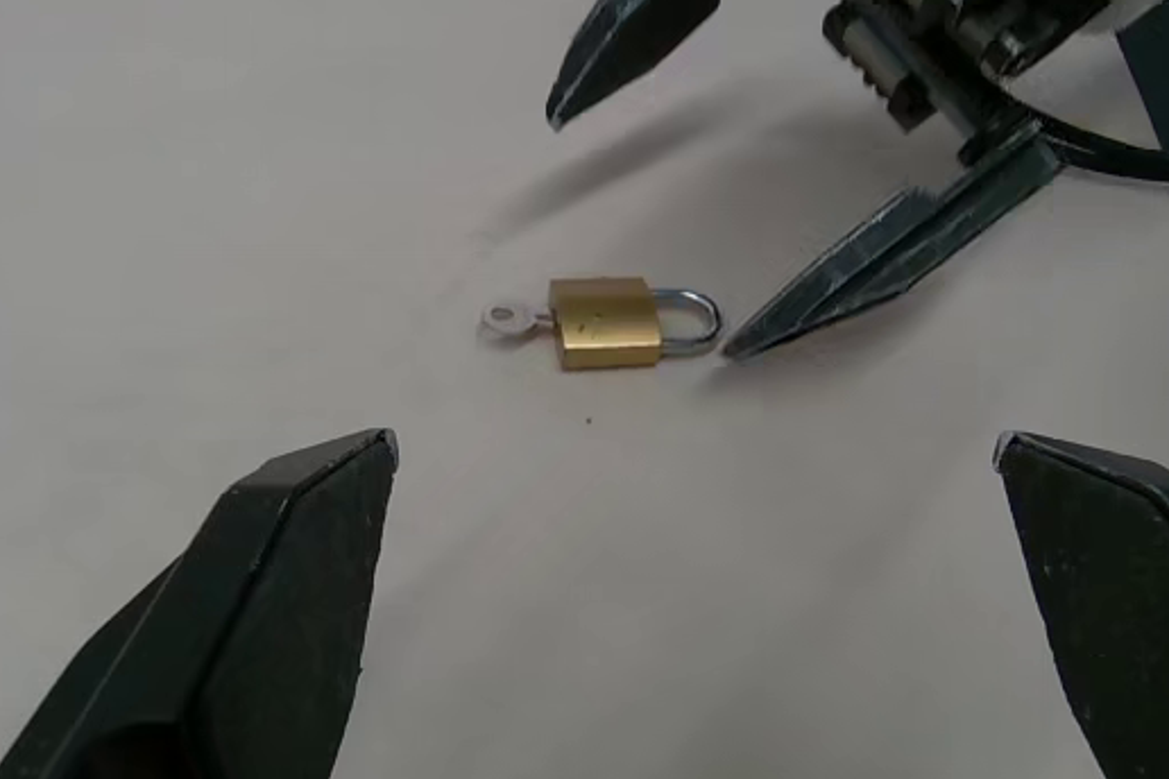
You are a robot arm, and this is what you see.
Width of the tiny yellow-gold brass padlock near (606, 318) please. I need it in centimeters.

3 cm

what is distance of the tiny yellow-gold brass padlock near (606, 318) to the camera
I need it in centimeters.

23 cm

